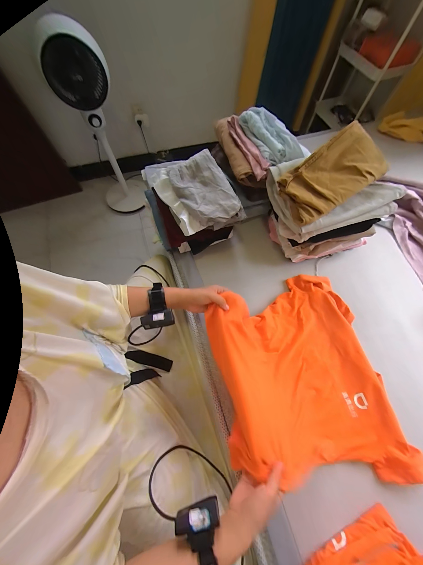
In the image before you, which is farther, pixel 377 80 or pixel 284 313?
pixel 377 80

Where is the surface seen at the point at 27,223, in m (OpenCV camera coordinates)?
(-1.222, -0.389, 1.322)

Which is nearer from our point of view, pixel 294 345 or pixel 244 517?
pixel 244 517

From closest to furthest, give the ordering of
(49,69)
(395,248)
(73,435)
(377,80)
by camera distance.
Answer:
1. (73,435)
2. (395,248)
3. (49,69)
4. (377,80)

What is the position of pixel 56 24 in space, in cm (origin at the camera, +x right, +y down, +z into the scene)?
(-48.6, -80.7, 62.2)

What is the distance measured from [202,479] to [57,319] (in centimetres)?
47.1

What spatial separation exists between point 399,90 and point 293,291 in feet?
4.678

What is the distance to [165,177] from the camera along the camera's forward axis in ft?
1.841

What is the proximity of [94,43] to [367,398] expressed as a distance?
165.9cm

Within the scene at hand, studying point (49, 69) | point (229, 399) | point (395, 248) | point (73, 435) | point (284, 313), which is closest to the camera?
point (73, 435)

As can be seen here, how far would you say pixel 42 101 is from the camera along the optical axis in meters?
0.978

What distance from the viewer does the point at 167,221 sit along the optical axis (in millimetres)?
601

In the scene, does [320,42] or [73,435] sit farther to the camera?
[320,42]

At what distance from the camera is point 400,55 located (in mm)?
972

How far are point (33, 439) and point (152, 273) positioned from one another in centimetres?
49.0

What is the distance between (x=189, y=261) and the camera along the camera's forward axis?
67.9 centimetres

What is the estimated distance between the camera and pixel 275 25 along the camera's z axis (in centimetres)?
106.7

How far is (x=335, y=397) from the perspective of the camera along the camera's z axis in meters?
0.511

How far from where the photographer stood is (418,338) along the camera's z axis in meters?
0.601

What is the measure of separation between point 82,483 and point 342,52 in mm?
2093

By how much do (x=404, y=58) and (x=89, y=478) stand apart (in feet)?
6.220

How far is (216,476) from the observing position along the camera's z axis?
47.0 cm

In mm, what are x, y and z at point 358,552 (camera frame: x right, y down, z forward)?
(284, 523, 386)
